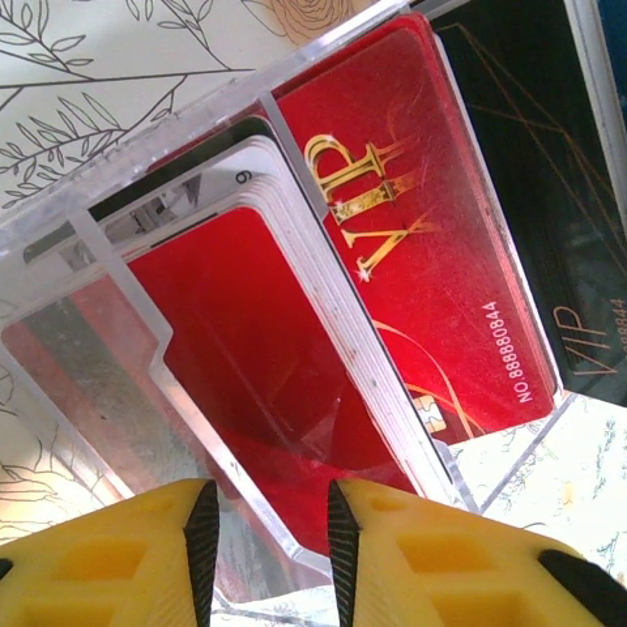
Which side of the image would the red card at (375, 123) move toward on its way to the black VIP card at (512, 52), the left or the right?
right
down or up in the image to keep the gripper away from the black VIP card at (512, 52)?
down
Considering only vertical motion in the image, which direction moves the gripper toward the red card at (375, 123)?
up
